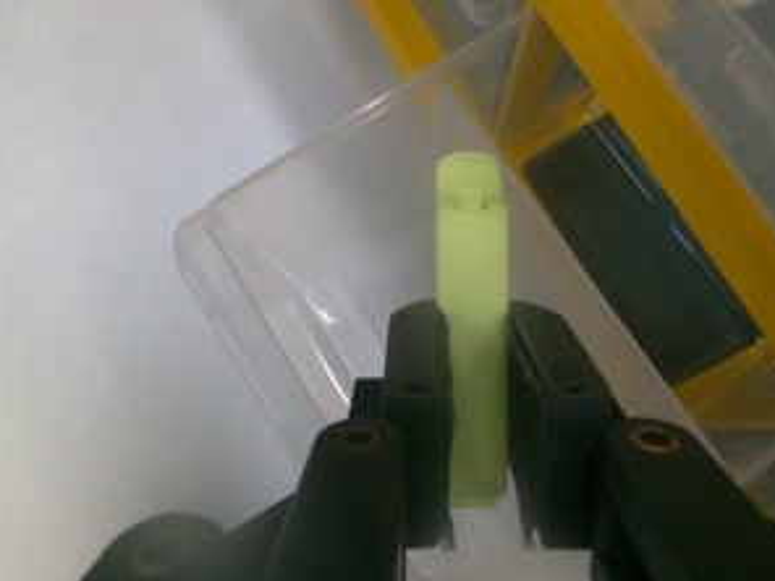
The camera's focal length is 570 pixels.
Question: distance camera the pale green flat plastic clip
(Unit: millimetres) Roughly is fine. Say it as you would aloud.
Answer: eighty-eight millimetres

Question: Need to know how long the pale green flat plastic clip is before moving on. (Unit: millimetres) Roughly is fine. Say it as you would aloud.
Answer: fifty-six millimetres

